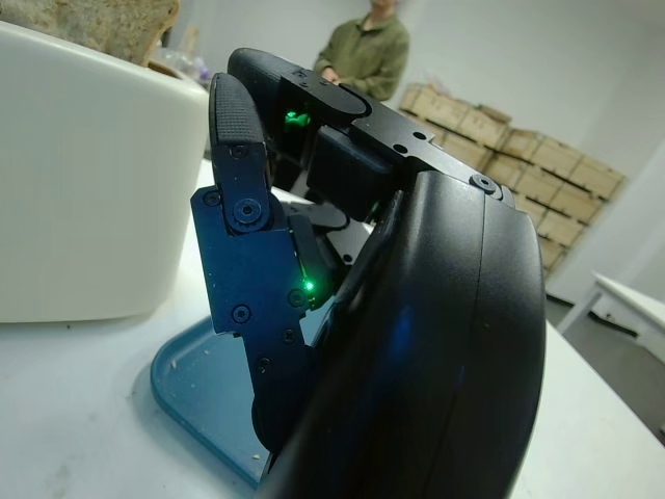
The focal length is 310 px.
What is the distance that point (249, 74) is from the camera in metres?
0.100

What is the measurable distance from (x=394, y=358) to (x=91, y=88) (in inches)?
7.16

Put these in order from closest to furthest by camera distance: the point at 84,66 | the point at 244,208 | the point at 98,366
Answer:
the point at 244,208 < the point at 84,66 < the point at 98,366

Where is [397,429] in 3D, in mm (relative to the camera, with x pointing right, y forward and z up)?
(14, 58, -34)

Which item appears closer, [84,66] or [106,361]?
[84,66]

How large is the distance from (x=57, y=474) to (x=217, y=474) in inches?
2.98

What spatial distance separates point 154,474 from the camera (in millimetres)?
160

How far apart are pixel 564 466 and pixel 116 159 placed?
429 millimetres

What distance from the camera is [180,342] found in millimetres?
224

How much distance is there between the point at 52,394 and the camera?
0.174 metres

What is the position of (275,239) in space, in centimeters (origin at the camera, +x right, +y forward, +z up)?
(-1.2, 7.8, 0.1)

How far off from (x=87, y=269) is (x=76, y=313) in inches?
1.40

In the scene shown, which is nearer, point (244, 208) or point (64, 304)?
point (244, 208)

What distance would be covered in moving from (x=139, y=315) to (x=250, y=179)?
8.60 inches

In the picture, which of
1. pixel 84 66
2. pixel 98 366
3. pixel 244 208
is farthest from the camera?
pixel 98 366

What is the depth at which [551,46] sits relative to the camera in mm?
2464

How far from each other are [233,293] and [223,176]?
0.096ft

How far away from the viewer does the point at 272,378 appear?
0.255ft

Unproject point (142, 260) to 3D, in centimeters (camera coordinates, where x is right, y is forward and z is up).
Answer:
(-12.3, 21.2, -1.0)

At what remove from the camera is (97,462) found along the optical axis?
6.12 inches

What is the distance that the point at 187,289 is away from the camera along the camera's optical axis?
0.947 feet

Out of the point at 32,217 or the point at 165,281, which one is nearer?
the point at 32,217

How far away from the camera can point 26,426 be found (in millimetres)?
156
